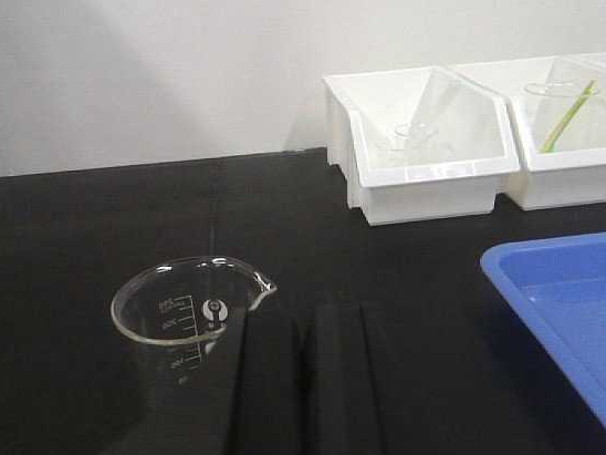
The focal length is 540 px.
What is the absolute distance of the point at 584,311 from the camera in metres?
0.404

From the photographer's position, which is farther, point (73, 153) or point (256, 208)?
point (73, 153)

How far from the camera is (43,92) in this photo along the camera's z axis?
709mm

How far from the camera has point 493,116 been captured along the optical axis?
531 millimetres

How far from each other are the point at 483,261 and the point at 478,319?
4.5 centimetres

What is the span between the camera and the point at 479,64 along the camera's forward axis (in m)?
0.691

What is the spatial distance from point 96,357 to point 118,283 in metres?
0.096

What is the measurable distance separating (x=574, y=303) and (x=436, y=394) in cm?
14.6

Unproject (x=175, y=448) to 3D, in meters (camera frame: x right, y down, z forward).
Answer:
(-0.016, 0.027, 0.069)

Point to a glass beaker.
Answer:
(177, 322)

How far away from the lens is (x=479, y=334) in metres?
0.391

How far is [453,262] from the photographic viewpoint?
47.8cm

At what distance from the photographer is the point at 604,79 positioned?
0.600m

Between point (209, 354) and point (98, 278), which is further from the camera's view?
point (98, 278)

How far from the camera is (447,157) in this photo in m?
0.614

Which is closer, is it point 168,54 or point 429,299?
point 429,299

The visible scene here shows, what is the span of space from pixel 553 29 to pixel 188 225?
0.566m

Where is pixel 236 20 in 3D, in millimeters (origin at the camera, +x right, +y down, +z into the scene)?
(-86, -268, 695)
